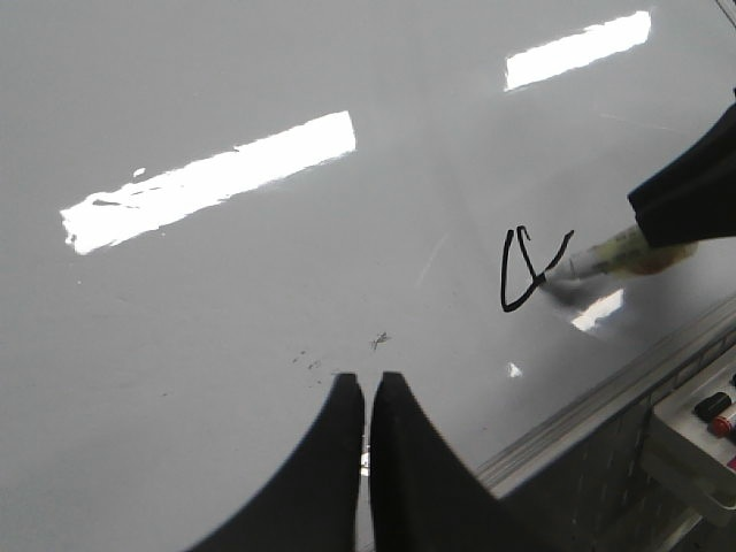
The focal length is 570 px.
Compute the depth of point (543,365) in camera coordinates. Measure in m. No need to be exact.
Approx. 0.32 m.

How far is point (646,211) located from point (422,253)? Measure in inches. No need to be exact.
Approx. 5 in.

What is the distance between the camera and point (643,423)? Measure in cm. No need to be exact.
Approx. 50 cm.

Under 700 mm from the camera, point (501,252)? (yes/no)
Yes.

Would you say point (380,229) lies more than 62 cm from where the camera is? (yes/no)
No.

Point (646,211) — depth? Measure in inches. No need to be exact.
Approx. 12 in.

